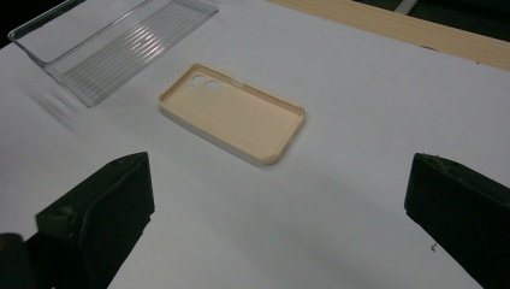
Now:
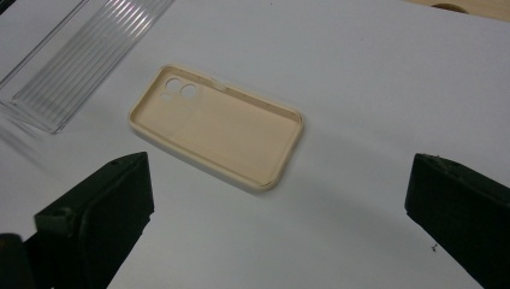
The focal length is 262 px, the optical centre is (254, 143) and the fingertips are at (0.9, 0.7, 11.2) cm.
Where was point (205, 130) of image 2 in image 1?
[221, 115]
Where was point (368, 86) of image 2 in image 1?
[361, 94]
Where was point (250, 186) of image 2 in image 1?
[256, 158]
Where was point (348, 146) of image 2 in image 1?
[341, 136]
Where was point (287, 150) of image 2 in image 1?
[289, 134]
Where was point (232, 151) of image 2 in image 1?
[243, 132]
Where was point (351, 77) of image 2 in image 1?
[348, 87]
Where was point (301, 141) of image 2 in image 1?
[302, 129]
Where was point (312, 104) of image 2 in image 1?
[313, 103]
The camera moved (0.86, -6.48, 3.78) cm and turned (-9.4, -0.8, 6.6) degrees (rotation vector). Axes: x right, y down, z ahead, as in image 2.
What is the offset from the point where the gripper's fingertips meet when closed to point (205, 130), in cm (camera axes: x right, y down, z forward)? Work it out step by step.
In image 1: (221, 115)
Lens distortion: small
Without the rotation = (221, 115) rotated by (9.4, 0.8, -6.6) degrees = (218, 74)
Parallax in y = 74 − 130 = -56 px
Pixels from centre = 74 − 143 = -69 px
Depth = (focal length × move down − pixels from centre × move ahead) / parallax = (262 × (-6.48) − (-69) × 3.78) / (-56) = (-1697.76 − (-260.82)) / (-56) = -1436.94 / (-56) = 25.7 cm
Right of the camera = (x − centre x) × depth / focal length = (205 − 254) × 25.7 / 262 = -4.8 cm
Down from the camera = (y − centre y) × depth / focal length = (130 − 143) × 25.7 / 262 = -1.3 cm
Offset = (right, down, depth) − fingertips = (-4.8, -1.3, 25.7) − (0.9, 0.7, 11.2) = (-5.7, -2.0, 14.5) cm
If I closed now, would that point be between the fingertips? no
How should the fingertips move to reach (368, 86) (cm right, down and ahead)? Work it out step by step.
In image 1: (361, 94)
Lens distortion: small
Without the rotation = (361, 94) rotated by (9.4, 0.8, -6.6) degrees = (362, 34)
Parallax in y = 34 − 86 = -52 px
Pixels from centre = 34 − 143 = -109 px
Depth = (focal length × move down − pixels from centre × move ahead) / parallax = (262 × (-6.48) − (-109) × 3.78) / (-52) = (-1697.76 − (-412.02)) / (-52) = -1285.74 / (-52) = 24.7 cm
Right of the camera ≈ 10.9 cm
Down from the camera ≈ -5.5 cm
Offset = (right, down, depth) − fingertips = (10.9, -5.5, 24.7) − (0.9, 0.7, 11.2) = (10.0, -6.2, 13.5) cm
If I closed now, would that point be between the fingertips? no
